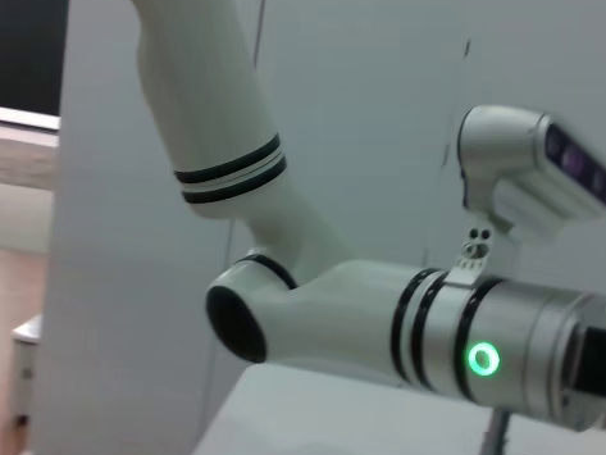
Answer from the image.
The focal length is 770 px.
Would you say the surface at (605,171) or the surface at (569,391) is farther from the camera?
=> the surface at (605,171)
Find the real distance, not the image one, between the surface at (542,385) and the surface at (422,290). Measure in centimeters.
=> about 6.7 cm
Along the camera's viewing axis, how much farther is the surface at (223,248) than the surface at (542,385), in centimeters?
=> about 101.2 cm
